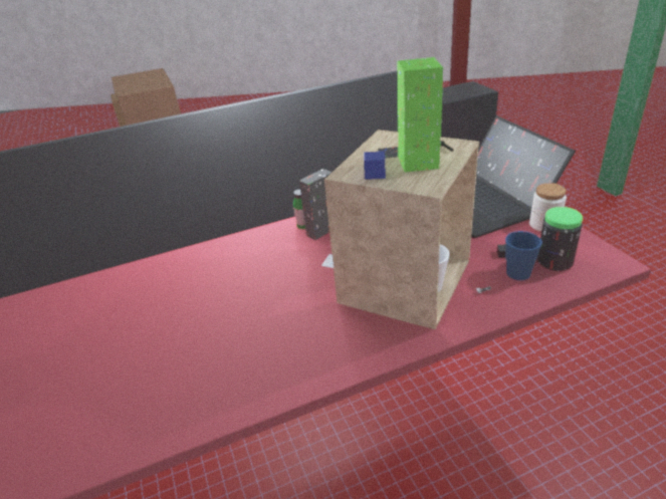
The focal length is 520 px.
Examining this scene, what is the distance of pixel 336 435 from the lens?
67.28 inches

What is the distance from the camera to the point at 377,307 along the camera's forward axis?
117.6 cm

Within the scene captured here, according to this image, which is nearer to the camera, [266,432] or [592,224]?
[266,432]

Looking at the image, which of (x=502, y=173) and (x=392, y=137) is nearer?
(x=392, y=137)

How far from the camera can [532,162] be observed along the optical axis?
1.498 metres

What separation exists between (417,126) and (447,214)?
337mm

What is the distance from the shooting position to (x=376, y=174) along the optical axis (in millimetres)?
1022

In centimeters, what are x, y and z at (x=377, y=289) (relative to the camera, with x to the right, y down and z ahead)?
(9.8, 8.8, 114.6)

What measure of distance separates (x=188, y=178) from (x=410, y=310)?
976mm

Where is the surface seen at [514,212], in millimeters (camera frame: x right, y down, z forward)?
(520, -106, 1474)

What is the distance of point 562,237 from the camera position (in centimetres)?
120.0

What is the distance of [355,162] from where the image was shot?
1104 mm

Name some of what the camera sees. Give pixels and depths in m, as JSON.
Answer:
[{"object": "jar", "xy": [560, 238], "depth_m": 1.204}, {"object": "box", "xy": [419, 113], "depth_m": 0.978}, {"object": "laptop", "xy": [512, 175], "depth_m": 1.550}, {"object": "cup", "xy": [521, 258], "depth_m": 1.196}]

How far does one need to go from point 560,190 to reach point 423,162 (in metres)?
0.525

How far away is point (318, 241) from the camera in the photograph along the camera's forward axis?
4.778ft

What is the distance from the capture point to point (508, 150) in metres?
1.579

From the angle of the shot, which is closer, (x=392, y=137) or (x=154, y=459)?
(x=154, y=459)

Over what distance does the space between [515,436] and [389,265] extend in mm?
918
